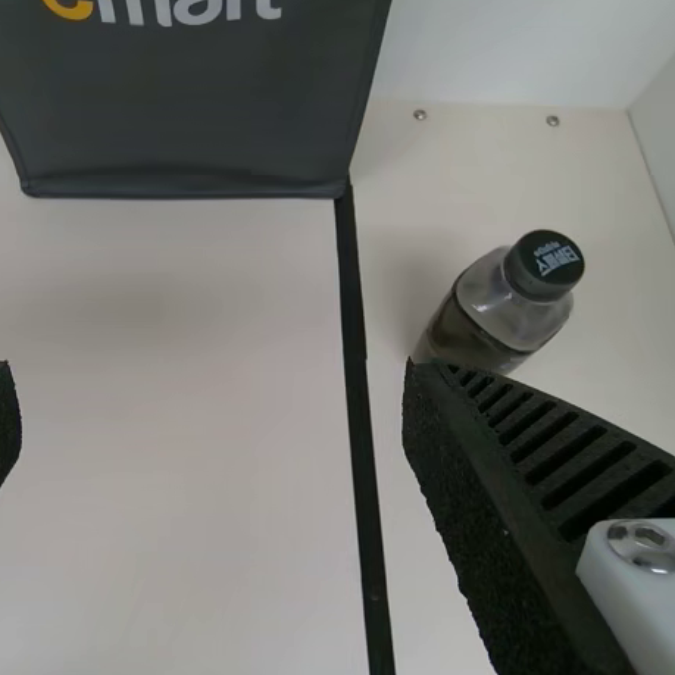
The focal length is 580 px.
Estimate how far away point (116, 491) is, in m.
0.417
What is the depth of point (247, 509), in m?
0.416
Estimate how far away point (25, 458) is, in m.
0.424
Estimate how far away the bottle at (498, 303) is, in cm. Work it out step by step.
True size ≈ 6.7 cm
Edges: (456, 278), (551, 336)
Size in the image = √((551 - 456)² + (336 - 278)²) = 111 px
Distance = focal length · true size / size in the image = 580 · 6.7 / 111 = 35.0 cm
